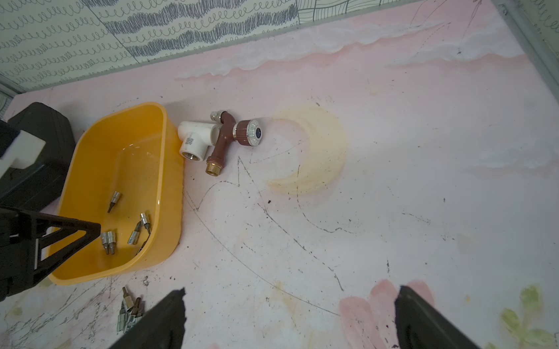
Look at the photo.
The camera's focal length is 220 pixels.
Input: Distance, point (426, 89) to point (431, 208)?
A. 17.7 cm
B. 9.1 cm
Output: A
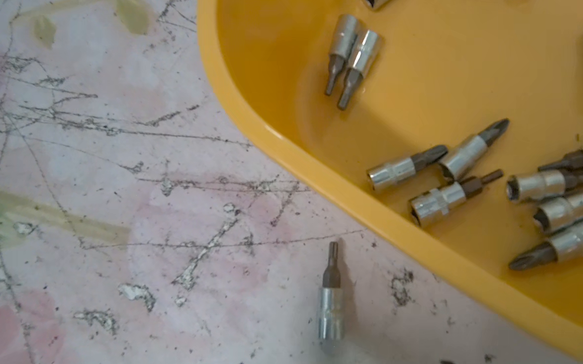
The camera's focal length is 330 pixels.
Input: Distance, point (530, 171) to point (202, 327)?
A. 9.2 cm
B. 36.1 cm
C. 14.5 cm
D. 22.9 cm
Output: C
